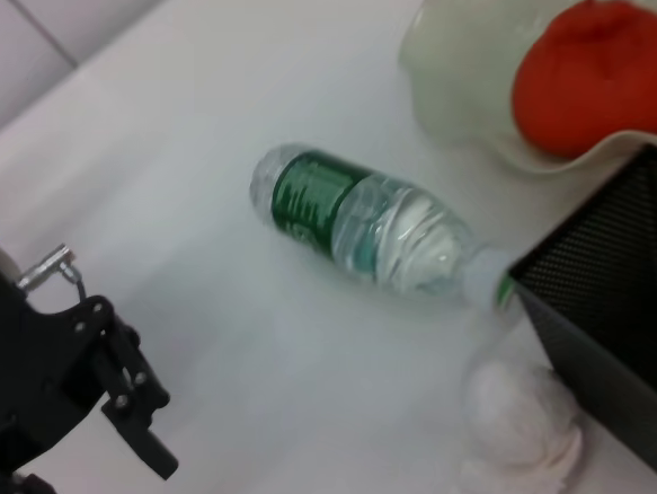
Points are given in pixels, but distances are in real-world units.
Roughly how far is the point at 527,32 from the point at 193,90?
298 mm

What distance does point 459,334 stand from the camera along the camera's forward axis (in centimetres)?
36.0

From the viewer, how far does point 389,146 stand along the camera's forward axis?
1.513 ft

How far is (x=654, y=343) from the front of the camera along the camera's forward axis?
0.308m

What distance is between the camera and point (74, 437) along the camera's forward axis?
44.0 cm

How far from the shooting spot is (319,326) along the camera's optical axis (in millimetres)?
402

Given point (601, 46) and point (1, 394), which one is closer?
point (1, 394)

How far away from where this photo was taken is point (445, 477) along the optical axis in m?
0.323

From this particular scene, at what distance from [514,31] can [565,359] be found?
26.0 centimetres

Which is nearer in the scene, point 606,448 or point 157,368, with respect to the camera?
point 606,448

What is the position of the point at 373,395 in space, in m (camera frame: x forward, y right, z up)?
(0.362, 0.024, -0.079)

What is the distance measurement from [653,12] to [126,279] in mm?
376

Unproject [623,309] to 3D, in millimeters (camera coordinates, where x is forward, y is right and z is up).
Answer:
(294, 126, -27)

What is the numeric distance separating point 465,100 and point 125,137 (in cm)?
32.5

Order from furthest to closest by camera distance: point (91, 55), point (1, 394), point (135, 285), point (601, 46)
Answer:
point (91, 55), point (135, 285), point (601, 46), point (1, 394)

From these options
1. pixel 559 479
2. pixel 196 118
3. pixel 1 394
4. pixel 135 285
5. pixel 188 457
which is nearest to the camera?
pixel 1 394

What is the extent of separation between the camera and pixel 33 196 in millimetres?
625

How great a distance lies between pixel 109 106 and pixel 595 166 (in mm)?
464

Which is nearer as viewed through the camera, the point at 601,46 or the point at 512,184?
the point at 601,46

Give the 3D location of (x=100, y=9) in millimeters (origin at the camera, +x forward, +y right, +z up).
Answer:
(739, -245, 256)

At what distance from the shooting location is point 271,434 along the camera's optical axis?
0.376m

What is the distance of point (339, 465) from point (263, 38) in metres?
0.396

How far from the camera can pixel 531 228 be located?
376mm
